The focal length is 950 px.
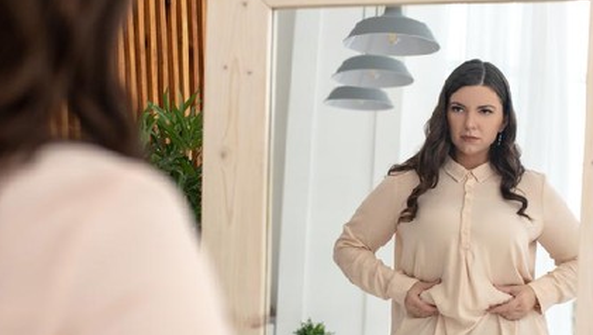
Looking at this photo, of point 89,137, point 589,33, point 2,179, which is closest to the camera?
point 2,179

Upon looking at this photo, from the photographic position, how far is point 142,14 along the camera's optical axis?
3.72 meters

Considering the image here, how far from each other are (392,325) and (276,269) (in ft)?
1.03

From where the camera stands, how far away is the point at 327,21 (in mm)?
2146

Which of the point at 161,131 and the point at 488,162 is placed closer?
the point at 488,162

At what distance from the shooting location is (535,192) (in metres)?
1.97

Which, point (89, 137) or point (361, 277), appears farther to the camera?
point (361, 277)

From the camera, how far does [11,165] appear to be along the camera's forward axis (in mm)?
597

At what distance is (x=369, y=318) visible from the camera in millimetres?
2105

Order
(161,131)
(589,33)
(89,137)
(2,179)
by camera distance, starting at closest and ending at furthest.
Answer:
(2,179) < (89,137) < (589,33) < (161,131)

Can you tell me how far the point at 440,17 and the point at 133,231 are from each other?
1532 mm

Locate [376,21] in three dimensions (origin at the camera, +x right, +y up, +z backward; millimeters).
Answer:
(177, 321, -2090)

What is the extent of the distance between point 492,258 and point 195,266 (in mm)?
1437

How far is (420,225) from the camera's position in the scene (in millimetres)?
2041

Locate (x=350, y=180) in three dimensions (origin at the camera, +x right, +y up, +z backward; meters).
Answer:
(0.12, -0.03, -2.15)

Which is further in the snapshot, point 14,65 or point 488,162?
point 488,162

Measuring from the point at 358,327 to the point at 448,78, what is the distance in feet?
1.93

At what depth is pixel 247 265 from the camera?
222 centimetres

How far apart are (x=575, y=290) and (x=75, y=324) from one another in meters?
1.55

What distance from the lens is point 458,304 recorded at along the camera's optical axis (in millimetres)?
1979

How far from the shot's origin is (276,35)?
2.21 meters

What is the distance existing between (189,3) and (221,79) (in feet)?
5.65

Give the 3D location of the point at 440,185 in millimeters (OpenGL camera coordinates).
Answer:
(307, -38, -2024)
